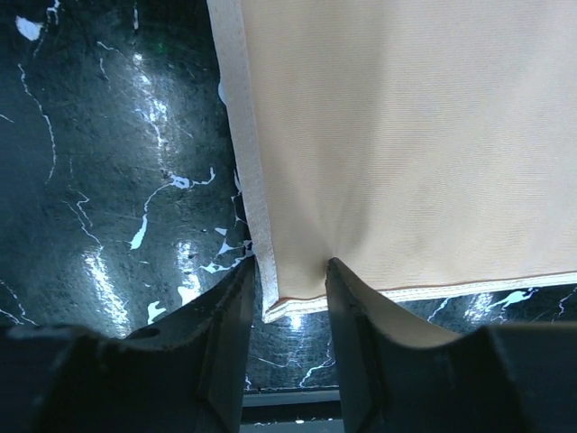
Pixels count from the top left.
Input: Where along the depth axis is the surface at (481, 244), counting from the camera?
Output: 0.152 m
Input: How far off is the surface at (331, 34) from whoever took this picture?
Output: 0.098 m
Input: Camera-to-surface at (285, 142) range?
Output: 0.117 m
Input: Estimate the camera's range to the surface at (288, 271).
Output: 0.153 m
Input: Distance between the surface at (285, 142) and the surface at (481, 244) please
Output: 0.098 m
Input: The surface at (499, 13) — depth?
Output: 0.098 m
